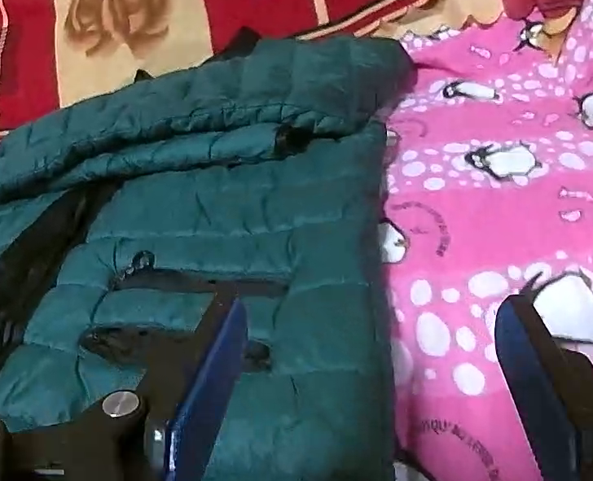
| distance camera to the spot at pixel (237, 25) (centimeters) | 56 |
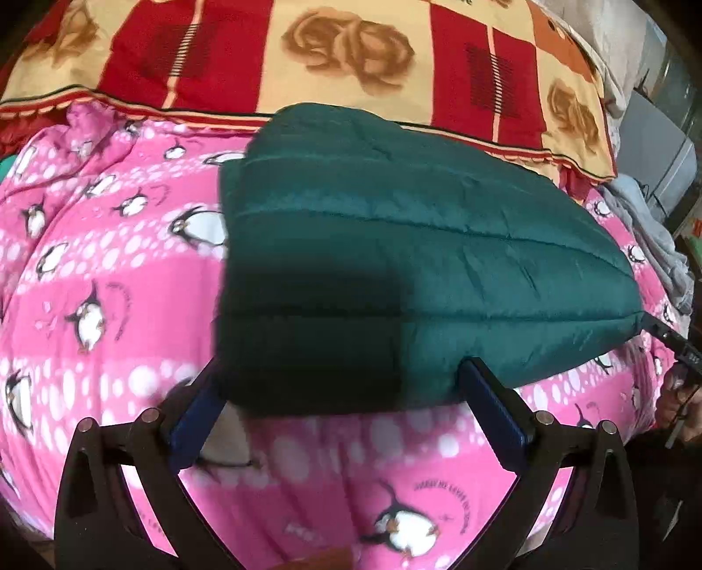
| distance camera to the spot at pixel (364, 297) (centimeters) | 10 |
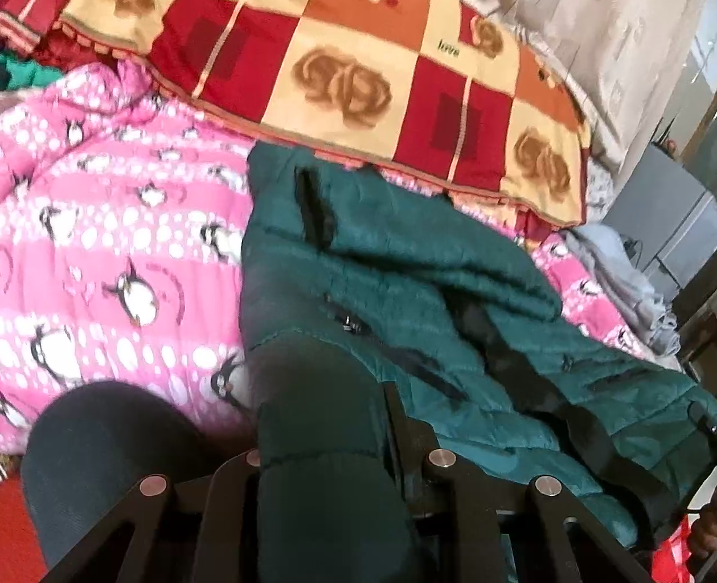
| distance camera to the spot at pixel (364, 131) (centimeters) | 66 |
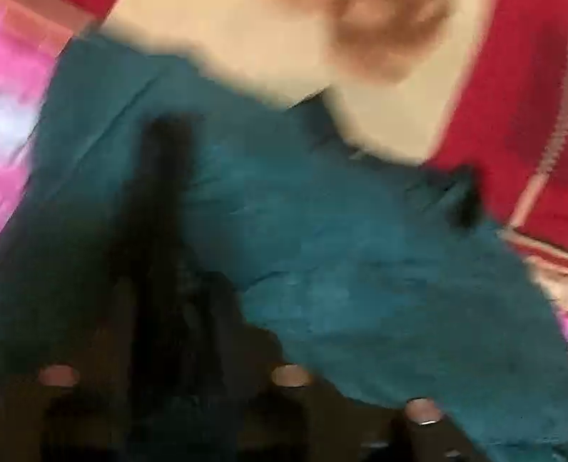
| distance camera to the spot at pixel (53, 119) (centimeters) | 15 |
